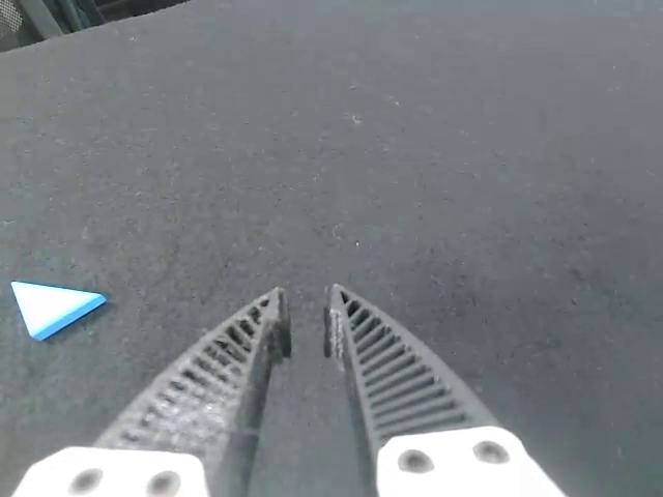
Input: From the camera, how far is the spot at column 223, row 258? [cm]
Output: About 23.5 cm from the camera.
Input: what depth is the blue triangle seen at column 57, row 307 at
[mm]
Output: Maybe 223 mm.
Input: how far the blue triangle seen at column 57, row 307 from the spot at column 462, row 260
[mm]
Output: Roughly 192 mm.
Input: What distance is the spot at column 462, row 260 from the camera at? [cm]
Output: It's 22.1 cm away.
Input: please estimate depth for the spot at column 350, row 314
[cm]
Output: The spot at column 350, row 314 sits about 12.5 cm away.
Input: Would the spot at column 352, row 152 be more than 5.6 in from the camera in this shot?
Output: yes
